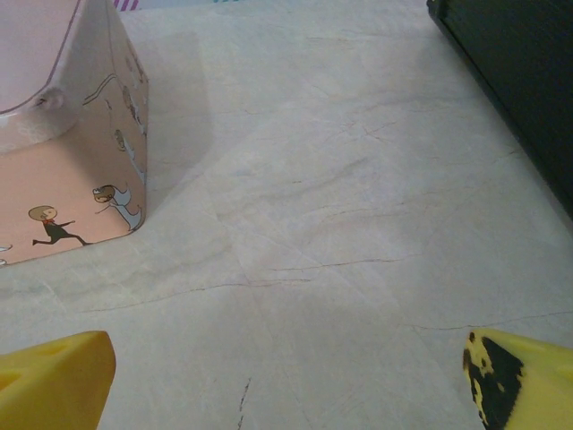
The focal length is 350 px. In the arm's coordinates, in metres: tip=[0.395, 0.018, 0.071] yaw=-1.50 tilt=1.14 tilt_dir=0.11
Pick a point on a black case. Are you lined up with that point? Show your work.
Black case: pixel (519, 81)
Spot straight below the gripper: (302, 398)
Error right in the image ≈ 0.119 m
Error up in the image ≈ 0.133 m
Image right, in the arm's axes = (cos(yaw), sin(yaw)) = (cos(-1.50), sin(-1.50)) = (0.071, -0.997)
Image up, in the arm's axes = (-sin(yaw), cos(yaw)) = (0.997, 0.071)
Move = error right × image right + error up × image up = 0.119 × (0.071, -0.997) + 0.133 × (0.997, 0.071) = (0.141, -0.109) m
New position = tip + move = (0.395, 0.018) + (0.141, -0.109) = (0.536, -0.091) m
Length of the move = √(0.141² + (-0.109)²) = 0.178 m
Lined up (within 0.02 m)? 0.178 ≥ 0.02, so no
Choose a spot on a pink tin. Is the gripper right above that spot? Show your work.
Pink tin: pixel (63, 133)
Spot straight below the gripper: (302, 398)
Error right in the image ≈ -0.089 m
Error up in the image ≈ 0.084 m
Image right, in the arm's axes = (cos(yaw), sin(yaw)) = (cos(-1.50), sin(-1.50)) = (0.071, -0.997)
Image up, in the arm's axes = (-sin(yaw), cos(yaw)) = (0.997, 0.071)
Move = error right × image right + error up × image up = -0.089 × (0.071, -0.997) + 0.084 × (0.997, 0.071) = (0.077, 0.095) m
New position = tip + move = (0.395, 0.018) + (0.077, 0.095) = (0.472, 0.113) m
Length of the move = √(0.077² + 0.095²) = 0.122 m
Lined up (within 0.02 m)? 0.122 ≥ 0.02, so no
